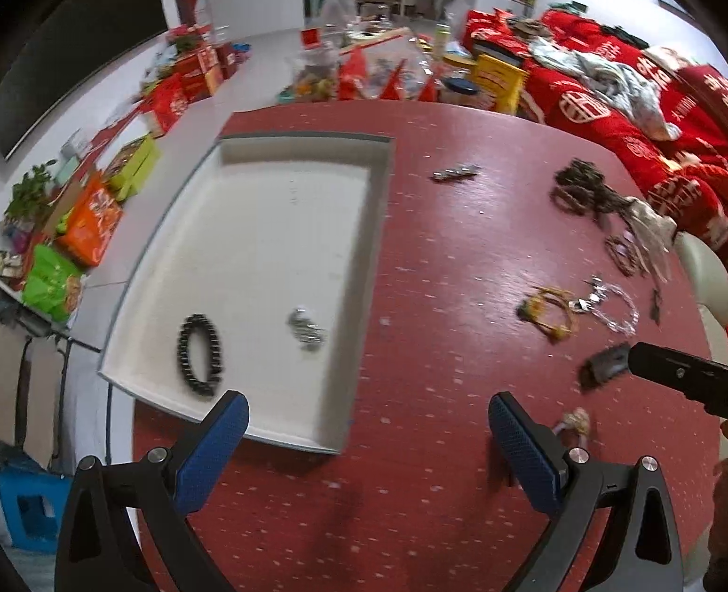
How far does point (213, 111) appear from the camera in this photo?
1490mm

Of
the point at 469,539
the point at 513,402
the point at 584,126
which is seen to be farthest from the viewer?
the point at 584,126

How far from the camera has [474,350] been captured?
0.676 ft

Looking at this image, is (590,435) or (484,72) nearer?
(590,435)

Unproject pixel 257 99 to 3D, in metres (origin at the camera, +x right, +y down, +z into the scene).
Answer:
(-0.717, -1.330, 1.525)

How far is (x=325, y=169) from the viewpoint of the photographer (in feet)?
0.952

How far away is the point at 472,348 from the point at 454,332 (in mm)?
19

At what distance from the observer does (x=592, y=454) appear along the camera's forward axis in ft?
0.526

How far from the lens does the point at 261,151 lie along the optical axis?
297 millimetres

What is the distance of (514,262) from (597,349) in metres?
0.120

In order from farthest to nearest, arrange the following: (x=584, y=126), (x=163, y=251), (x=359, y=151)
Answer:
(x=584, y=126) > (x=359, y=151) > (x=163, y=251)

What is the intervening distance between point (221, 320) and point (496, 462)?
0.235 m

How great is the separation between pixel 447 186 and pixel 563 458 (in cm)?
28.5

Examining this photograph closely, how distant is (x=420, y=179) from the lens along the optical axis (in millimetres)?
293

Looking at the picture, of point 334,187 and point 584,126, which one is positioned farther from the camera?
point 584,126

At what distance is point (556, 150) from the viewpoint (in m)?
0.353

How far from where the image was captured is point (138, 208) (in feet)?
3.507

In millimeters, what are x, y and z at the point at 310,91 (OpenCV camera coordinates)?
(-140, -535, 612)

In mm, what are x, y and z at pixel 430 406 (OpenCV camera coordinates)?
(46, 76, 187)

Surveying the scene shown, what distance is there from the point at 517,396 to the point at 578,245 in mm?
199

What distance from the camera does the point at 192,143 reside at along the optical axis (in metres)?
1.298

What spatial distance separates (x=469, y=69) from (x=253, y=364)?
897 millimetres

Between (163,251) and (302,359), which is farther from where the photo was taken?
(163,251)
